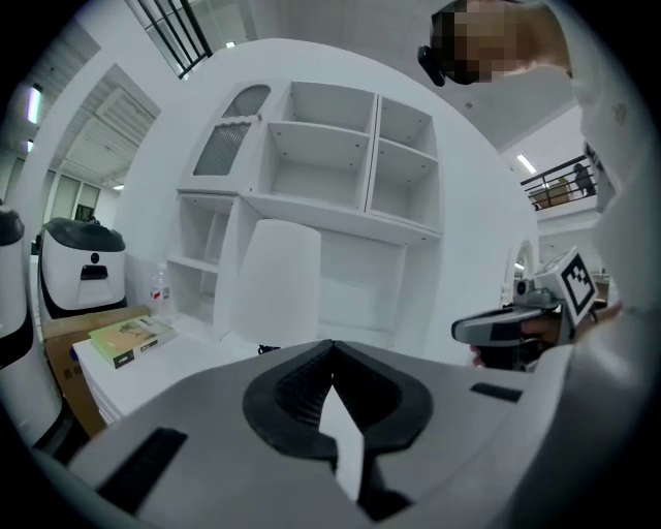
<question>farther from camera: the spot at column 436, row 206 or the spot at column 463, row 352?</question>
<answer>spot at column 463, row 352</answer>
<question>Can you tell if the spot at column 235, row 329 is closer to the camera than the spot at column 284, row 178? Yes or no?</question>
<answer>yes</answer>
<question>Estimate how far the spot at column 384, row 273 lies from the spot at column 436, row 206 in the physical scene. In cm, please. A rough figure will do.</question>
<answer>37</answer>
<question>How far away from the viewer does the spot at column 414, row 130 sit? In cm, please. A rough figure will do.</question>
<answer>62</answer>
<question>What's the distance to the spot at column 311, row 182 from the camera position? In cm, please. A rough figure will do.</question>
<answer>70</answer>
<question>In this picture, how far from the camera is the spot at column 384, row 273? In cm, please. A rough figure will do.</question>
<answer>72</answer>
